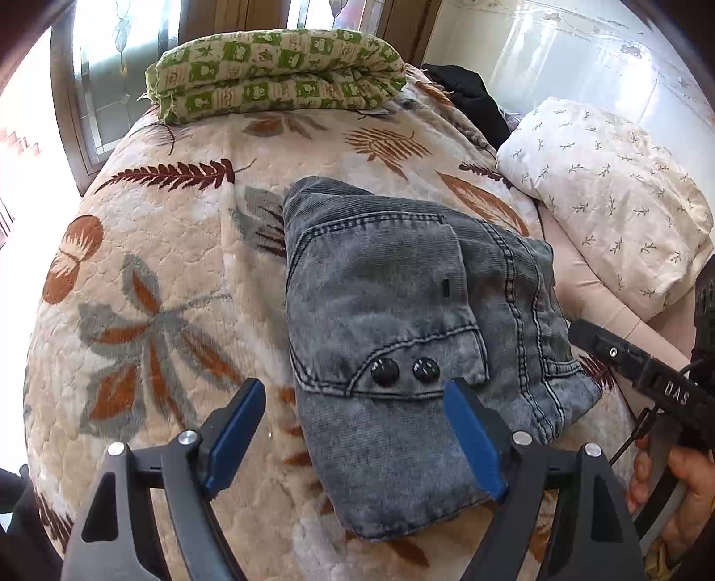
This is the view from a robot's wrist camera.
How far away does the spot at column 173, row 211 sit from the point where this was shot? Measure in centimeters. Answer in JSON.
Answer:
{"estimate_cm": 21.1}
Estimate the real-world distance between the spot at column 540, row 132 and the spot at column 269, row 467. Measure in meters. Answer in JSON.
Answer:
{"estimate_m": 0.541}
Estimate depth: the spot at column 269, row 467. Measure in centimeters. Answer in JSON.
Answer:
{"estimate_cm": 12.9}
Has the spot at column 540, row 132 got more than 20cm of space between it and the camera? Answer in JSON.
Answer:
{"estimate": true}
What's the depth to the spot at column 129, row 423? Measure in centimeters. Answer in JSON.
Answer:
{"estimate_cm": 11.7}
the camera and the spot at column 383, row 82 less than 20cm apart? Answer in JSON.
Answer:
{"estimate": false}
